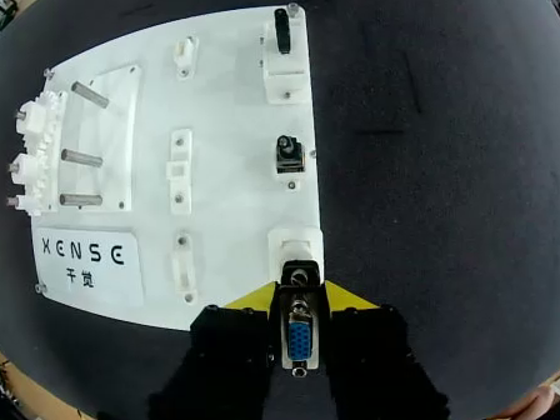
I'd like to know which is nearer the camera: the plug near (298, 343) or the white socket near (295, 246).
plug
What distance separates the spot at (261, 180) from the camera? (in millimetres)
175
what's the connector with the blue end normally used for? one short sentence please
it's normally used to connect a video cable between a computer and a display.
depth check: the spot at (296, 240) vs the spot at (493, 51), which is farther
spot at (493, 51)
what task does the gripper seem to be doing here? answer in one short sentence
it seems to be plugging in or removing a connector on a test board.
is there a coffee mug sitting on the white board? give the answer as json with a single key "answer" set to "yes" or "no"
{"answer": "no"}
